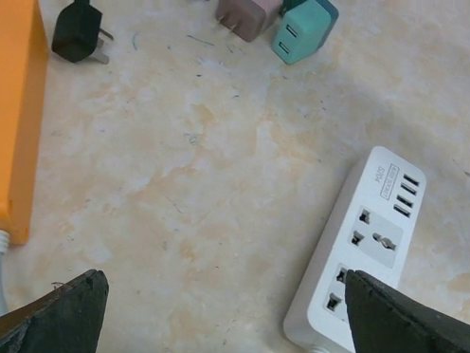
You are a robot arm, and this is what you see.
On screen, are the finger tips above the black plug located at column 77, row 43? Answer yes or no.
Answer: no
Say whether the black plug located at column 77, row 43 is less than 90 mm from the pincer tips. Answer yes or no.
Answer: no
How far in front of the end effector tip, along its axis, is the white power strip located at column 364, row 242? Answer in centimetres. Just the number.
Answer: 8.1
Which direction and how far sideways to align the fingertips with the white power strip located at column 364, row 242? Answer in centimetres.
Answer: 8.9 right
